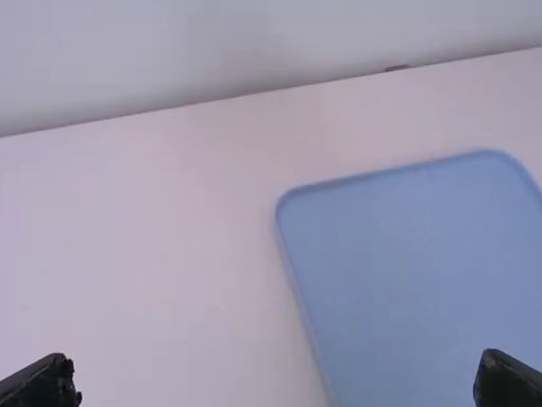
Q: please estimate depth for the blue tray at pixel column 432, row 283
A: The blue tray at pixel column 432, row 283 sits about 36.3 centimetres away.
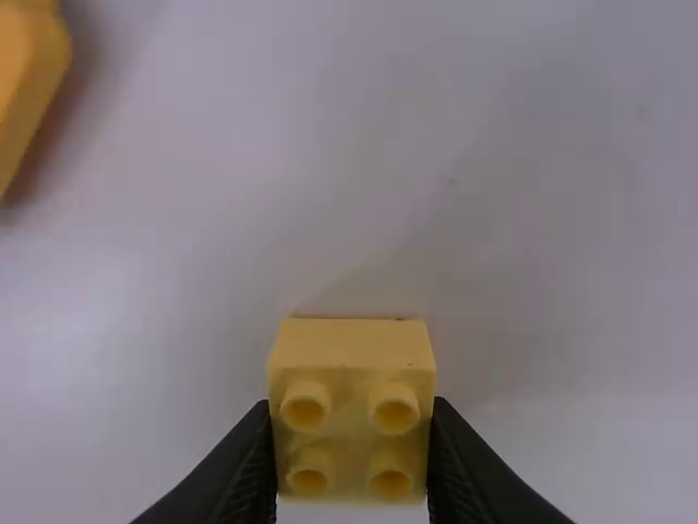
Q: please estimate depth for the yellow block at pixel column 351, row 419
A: The yellow block at pixel column 351, row 419 sits about 8.1 centimetres away.
